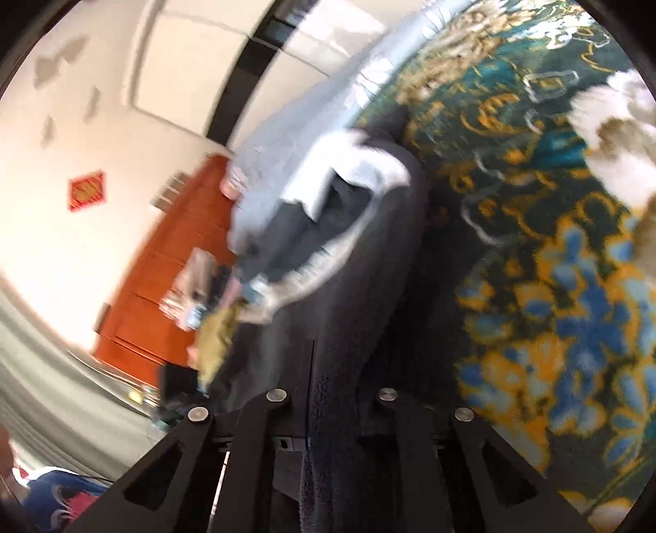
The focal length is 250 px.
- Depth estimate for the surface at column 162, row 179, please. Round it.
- 156 cm
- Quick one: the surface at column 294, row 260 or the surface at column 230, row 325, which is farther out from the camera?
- The surface at column 230, row 325
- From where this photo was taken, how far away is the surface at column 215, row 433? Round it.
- 6 cm
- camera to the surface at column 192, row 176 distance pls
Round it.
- 156 cm
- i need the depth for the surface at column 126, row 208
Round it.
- 136 cm
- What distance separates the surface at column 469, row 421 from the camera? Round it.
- 6 cm
